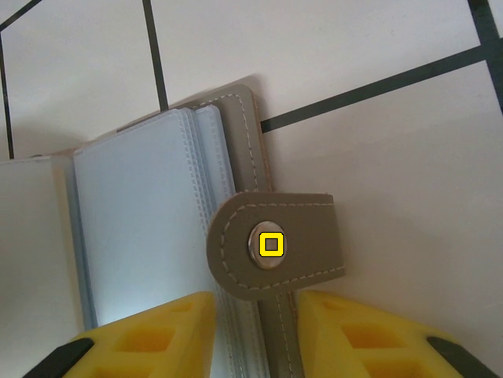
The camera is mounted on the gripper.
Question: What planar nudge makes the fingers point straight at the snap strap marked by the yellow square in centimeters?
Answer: right by 0.2cm / up by 3.5cm

